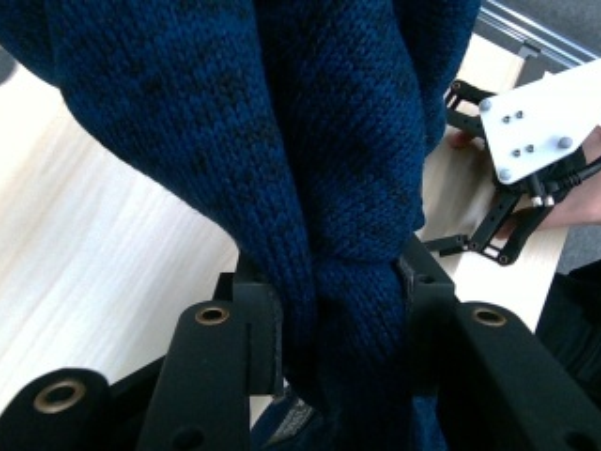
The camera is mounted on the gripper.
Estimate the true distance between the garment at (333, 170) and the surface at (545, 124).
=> ~0.219 m
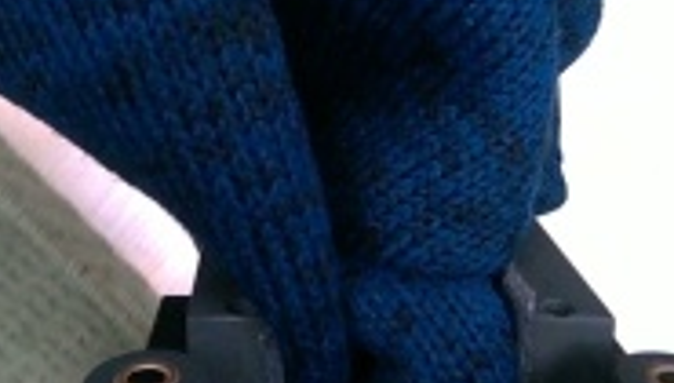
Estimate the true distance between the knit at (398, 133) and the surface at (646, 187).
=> ~0.385 m
